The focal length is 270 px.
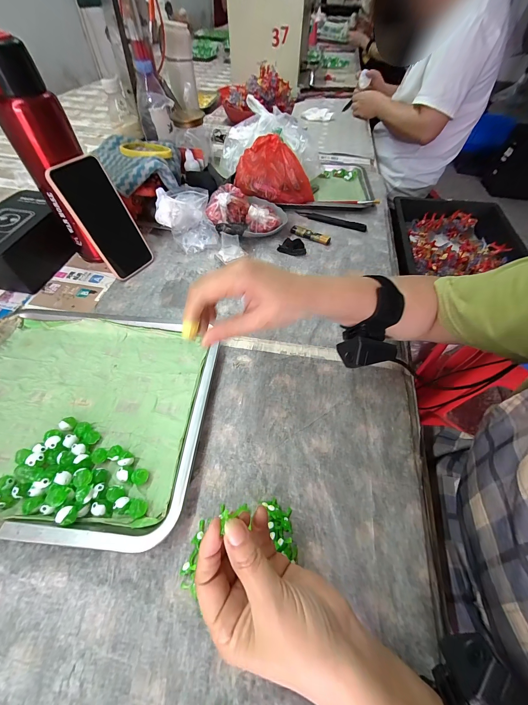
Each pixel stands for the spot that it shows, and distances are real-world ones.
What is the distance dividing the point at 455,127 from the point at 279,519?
1172 millimetres

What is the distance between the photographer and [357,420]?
32.2cm

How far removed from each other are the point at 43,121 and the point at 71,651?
554 mm

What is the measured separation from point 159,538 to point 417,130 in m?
1.139

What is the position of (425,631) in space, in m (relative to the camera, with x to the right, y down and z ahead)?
(0.131, 0.225, 0.221)

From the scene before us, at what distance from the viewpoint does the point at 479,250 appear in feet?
2.657

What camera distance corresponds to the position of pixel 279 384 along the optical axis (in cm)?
35.2

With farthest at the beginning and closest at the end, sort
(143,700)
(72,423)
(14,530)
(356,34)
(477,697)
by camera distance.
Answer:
1. (356,34)
2. (72,423)
3. (14,530)
4. (143,700)
5. (477,697)

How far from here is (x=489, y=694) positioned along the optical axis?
0.158 m

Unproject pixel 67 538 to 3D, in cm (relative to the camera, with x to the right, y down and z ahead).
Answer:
(-17.2, 16.2, 23.9)

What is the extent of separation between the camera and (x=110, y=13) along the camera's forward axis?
53.8cm

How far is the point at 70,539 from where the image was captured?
239mm

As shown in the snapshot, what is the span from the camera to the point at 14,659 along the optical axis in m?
0.209

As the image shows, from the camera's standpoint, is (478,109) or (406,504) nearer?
(406,504)

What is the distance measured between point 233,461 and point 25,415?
0.252m

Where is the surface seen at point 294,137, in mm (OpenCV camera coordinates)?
(66, -470, 598)

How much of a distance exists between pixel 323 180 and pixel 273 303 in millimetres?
590

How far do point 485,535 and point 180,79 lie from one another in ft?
3.559

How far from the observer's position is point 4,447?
0.300 meters

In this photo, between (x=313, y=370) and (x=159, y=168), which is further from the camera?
(x=159, y=168)

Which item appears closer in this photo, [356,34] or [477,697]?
[477,697]

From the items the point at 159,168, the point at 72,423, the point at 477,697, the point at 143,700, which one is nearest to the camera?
the point at 477,697

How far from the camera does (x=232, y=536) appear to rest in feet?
0.584
